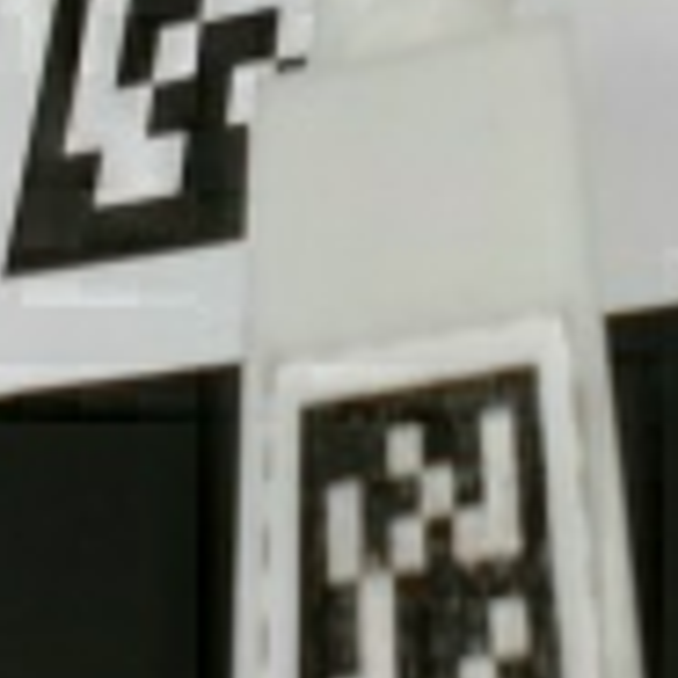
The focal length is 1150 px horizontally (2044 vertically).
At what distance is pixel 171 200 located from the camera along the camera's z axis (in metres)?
0.154

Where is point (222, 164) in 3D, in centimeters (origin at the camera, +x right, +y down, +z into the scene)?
(-1.6, -1.3, 15.4)

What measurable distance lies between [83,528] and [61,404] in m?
0.012

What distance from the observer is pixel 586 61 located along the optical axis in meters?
0.144

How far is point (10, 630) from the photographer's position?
0.444ft

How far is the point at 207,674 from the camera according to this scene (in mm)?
127

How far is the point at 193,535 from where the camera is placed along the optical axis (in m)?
0.134

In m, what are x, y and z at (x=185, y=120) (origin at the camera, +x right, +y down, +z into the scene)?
(-0.021, -0.017, 0.159)

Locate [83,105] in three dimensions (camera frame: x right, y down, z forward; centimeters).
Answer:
(-3.6, -1.9, 16.5)

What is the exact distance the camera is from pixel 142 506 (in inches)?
5.40

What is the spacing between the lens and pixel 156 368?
0.473 feet

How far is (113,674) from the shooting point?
13.0 centimetres

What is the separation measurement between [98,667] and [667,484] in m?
0.064

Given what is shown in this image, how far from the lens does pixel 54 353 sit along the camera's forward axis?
0.490 ft
